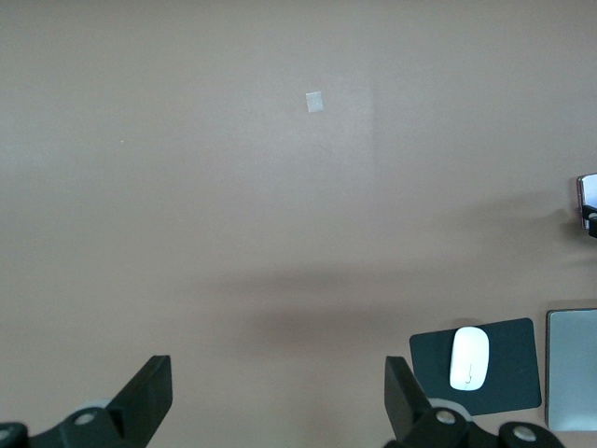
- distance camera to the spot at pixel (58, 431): 10cm
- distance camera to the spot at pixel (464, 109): 56cm
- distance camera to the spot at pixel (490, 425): 63cm
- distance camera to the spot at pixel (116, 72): 59cm
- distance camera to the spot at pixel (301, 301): 62cm
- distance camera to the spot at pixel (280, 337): 63cm
